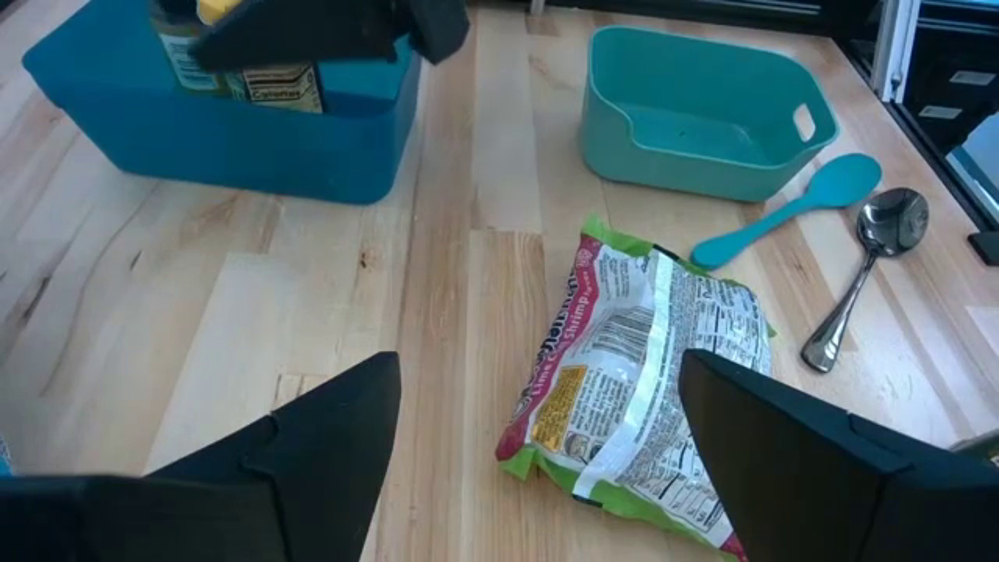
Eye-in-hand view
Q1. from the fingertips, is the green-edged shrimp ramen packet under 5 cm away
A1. No

